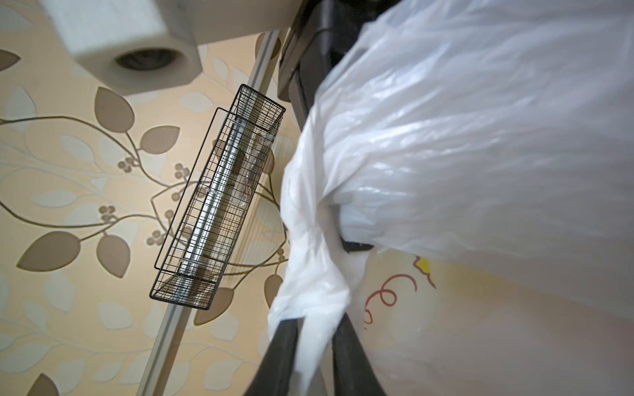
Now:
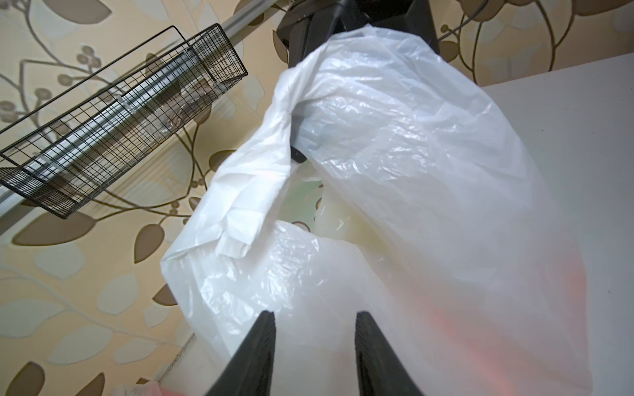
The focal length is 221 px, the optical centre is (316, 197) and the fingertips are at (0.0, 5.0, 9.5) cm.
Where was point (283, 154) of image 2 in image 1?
[331, 284]
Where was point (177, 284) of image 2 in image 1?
out of view
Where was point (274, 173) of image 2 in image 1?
[327, 306]
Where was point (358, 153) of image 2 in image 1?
[455, 219]
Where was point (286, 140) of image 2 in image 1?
[327, 261]
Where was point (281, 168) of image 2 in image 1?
[334, 299]
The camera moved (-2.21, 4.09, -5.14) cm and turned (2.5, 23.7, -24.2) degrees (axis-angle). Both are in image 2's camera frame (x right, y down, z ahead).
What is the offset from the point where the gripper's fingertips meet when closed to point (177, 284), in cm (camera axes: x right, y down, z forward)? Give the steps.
In image 1: out of view, so can't triangulate
Depth by eye ~ 11.0 cm
Right of the camera ~ -6.9 cm
Down from the camera ~ 4.1 cm
From the fingertips = (right, down, depth) - fingertips = (-6.9, 4.1, 11.0) - (0.0, 5.0, 9.5) = (-6.9, -0.9, 1.5) cm
Between the fingers? no
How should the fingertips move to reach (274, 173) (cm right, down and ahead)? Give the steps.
In image 1: (327, 306)
Lens distortion: small
With the camera's turn undone = (327, 306) rotated by (-2.5, -23.7, 24.2) degrees = (177, 305)
Parallax in y = 305 - 173 = 132 px
Pixels from centre = 305 - 197 = 108 px
Depth = (focal length * move down - pixels from centre * move ahead) / parallax = (221 * 4.09 - 108 * (-5.14)) / 132 = (903.89 - (-555.12)) / 132 = 1459.01 / 132 = 11.1 cm
Right of the camera = (x - centre x) * depth / focal length = (274 - 316) * 11.1 / 221 = -2.1 cm
Down from the camera = (y - centre y) * depth / focal length = (173 - 197) * 11.1 / 221 = -1.2 cm
From the fingertips = (right, down, depth) - fingertips = (-2.1, -1.2, 11.1) - (0.0, 5.0, 9.5) = (-2.1, -6.2, 1.6) cm
Between the fingers? no
